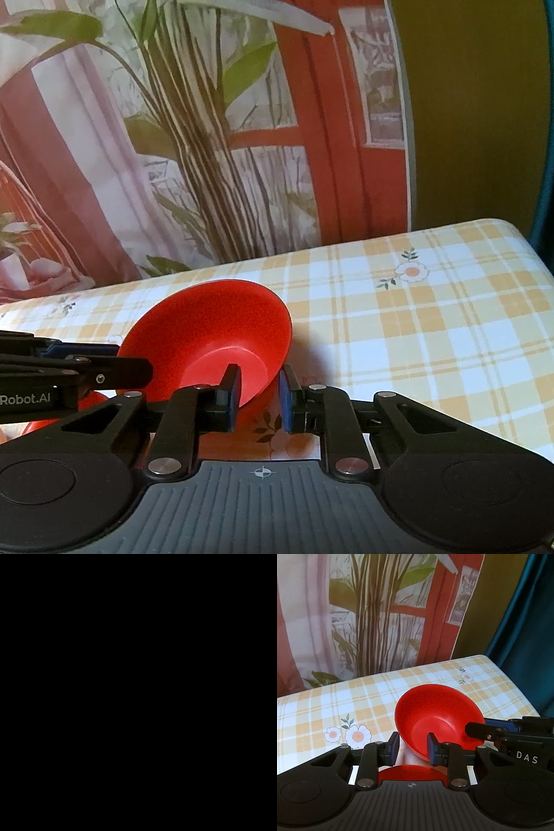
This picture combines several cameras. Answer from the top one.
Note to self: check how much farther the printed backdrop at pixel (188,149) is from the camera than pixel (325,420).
Approx. 25.3 cm.

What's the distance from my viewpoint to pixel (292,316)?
Approx. 26.9 cm.

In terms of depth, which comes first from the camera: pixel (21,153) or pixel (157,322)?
Pixel (157,322).

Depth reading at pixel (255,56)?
Approx. 25.4 cm.

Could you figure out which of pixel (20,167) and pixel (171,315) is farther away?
Pixel (20,167).

